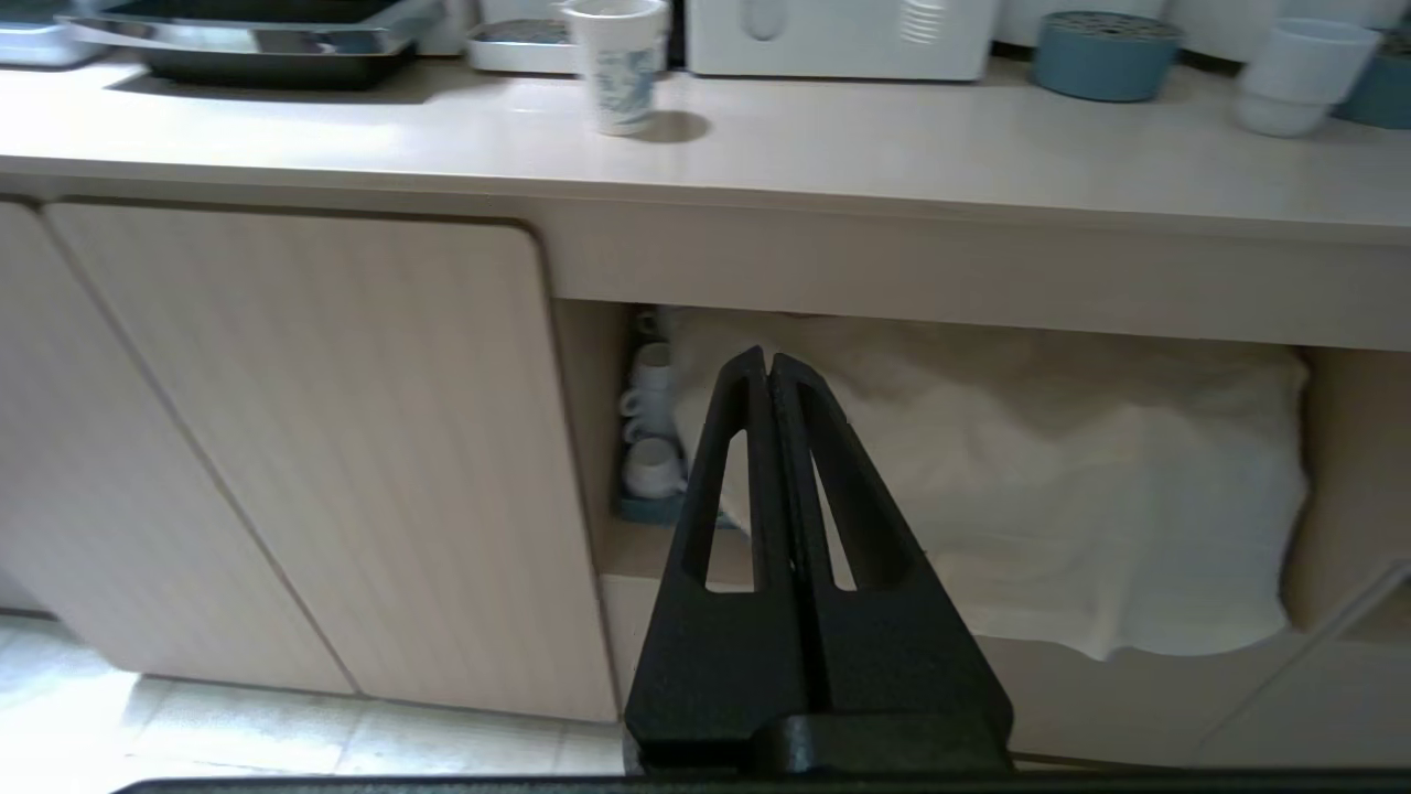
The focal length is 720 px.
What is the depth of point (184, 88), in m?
0.651
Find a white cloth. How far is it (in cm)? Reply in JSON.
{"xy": [1085, 453], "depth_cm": 75.7}
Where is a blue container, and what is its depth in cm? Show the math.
Position in the image: (1105, 56)
Edges: (1038, 45), (1168, 67)
Size in pixels = √((1168 - 1038)² + (67 - 45)²) = 132 px
Real size ≈ 11.1 cm
Distance = focal length · real size / size in pixels = 720 · 11.1 / 132 = 60.5 cm
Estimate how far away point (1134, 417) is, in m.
0.745
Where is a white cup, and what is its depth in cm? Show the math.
Position in the image: (654, 472)
Edges: (654, 438), (654, 499)
Size in pixels = 499 - 438 = 61 px
Real size ≈ 7.3 cm
Distance = focal length · real size / size in pixels = 720 · 7.3 / 61 = 86.2 cm
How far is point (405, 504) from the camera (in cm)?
76.4
